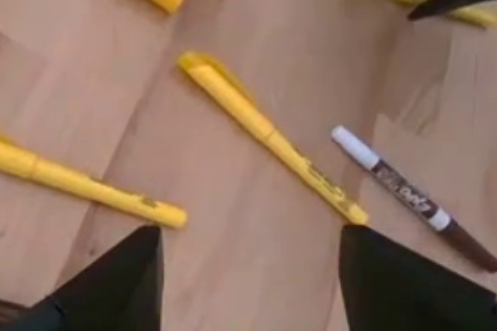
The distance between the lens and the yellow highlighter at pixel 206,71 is 304mm.
